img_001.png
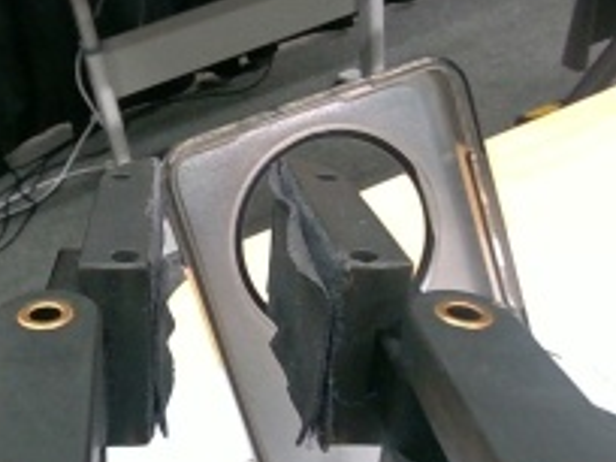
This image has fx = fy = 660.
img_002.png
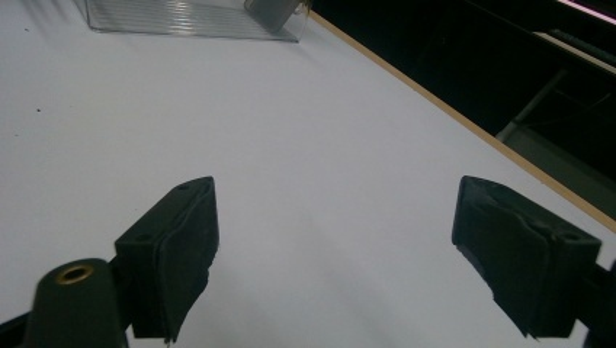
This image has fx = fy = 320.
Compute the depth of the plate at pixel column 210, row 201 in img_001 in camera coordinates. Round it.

15 cm.

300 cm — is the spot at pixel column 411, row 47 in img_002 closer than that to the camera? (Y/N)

Y.

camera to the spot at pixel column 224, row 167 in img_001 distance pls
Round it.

15 cm.

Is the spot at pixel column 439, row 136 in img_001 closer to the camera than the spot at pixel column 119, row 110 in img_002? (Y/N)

Y.

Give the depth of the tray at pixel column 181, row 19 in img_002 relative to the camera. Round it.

36 cm.

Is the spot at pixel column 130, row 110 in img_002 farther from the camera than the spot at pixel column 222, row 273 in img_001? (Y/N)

Y.

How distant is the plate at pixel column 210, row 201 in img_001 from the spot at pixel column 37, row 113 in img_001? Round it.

197 cm.

